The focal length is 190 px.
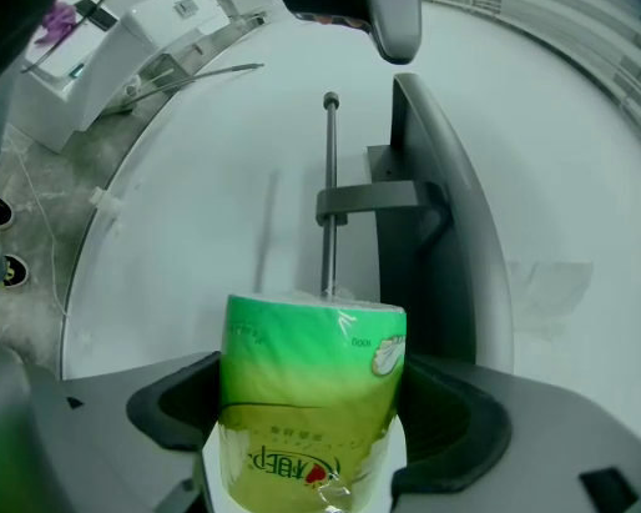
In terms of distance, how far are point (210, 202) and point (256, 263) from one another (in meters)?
0.15

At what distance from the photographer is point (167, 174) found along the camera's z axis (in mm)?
349

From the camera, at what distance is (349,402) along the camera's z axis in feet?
0.21

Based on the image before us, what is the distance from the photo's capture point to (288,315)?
0.07m

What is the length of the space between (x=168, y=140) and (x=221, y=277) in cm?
57.8

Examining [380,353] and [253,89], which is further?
[253,89]

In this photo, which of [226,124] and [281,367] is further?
[226,124]

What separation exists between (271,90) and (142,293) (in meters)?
0.53

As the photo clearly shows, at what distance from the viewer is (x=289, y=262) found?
7.82 inches

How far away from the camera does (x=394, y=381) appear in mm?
75

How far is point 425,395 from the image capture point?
0.06m

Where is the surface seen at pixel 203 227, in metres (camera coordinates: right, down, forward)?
(-0.172, -0.044, 0.249)

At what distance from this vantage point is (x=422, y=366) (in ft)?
0.23

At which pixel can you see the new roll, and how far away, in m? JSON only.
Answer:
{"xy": [309, 356], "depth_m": 0.064}

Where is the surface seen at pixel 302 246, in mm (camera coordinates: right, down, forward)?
(-19, -11, 202)

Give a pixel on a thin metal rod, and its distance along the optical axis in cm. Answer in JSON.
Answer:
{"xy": [329, 182], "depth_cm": 12.7}

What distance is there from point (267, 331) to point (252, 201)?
217mm

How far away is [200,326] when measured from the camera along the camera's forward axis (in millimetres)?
195
